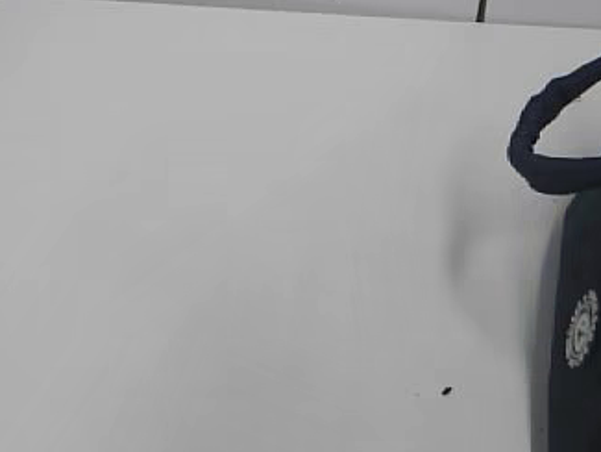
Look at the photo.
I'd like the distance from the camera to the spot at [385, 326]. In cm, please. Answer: 44.0 centimeters
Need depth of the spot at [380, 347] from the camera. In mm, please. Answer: 433 millimeters
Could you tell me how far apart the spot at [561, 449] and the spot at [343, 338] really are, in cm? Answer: 11.6 centimeters
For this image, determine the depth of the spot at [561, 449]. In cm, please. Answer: 36.3 centimeters
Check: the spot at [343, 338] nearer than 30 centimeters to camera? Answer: no
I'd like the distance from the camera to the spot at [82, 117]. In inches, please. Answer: 21.1 inches
